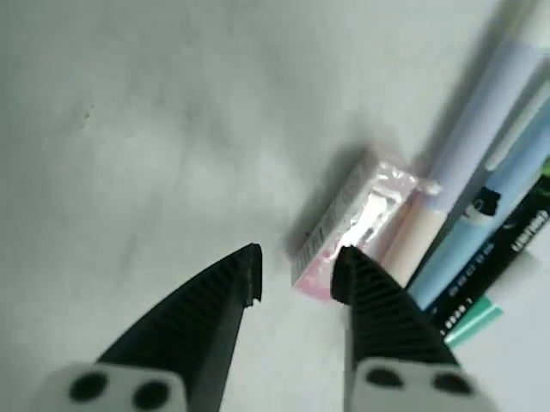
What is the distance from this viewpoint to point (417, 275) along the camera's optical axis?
6.75 inches

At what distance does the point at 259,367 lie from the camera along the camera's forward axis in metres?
0.197

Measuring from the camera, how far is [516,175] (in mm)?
146

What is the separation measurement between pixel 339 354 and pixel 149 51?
15.8 centimetres

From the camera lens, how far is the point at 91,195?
6.28 inches

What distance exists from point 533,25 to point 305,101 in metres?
0.077

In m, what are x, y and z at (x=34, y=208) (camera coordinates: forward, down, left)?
(0.162, 0.001, 0.104)

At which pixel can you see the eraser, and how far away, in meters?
(343, 225), 0.149 meters

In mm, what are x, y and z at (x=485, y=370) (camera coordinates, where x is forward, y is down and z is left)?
(196, 83, -102)

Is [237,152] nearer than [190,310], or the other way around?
[190,310]

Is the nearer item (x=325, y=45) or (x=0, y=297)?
(x=325, y=45)

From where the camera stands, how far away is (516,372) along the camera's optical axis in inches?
7.74

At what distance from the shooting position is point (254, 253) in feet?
0.428

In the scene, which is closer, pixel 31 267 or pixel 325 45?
pixel 325 45

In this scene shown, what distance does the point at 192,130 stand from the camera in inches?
5.77

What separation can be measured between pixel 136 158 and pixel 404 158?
0.104 meters

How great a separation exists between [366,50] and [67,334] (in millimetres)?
187

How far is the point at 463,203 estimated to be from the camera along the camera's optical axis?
15.8 centimetres
